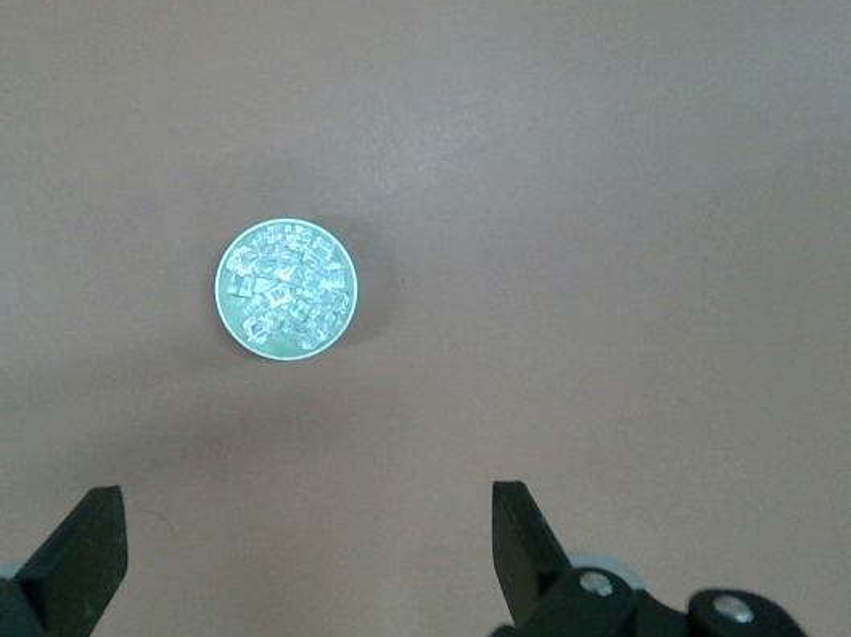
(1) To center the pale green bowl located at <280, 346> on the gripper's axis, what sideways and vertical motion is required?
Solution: Left by 5.4 centimeters, down by 6.8 centimeters
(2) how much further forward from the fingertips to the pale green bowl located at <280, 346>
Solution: 44.1 centimeters
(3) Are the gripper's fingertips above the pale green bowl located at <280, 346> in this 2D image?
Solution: No
